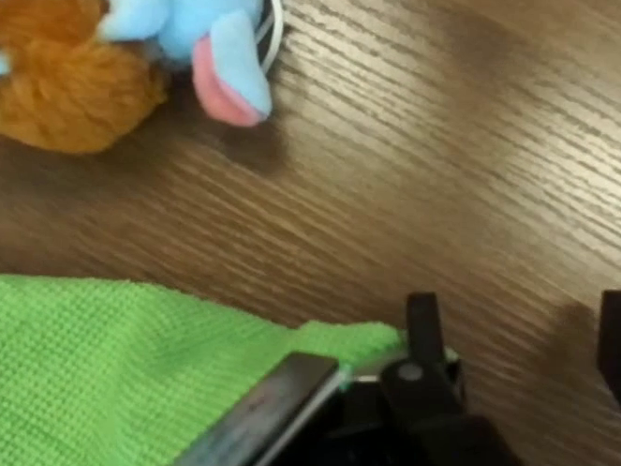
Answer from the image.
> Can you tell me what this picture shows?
A dark gripper is at a bright green cloth on a brown wood-grain surface, with a fluffy brown item and a light blue and pink plush item near the top left.
> What is the range offset of point (439, 299) behind point (331, 403) in mm?
About 70 mm
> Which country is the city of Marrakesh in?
Morocco
> How far is the towel at (1, 412) from where the picture was taken in mm?
About 174 mm
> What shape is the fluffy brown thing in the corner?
Rounded, like a ball
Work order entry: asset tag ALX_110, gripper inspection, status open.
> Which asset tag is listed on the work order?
The asset tag listed is ALX_110.
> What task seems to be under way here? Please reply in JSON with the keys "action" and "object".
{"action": "gripping or handling", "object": "green cloth"}
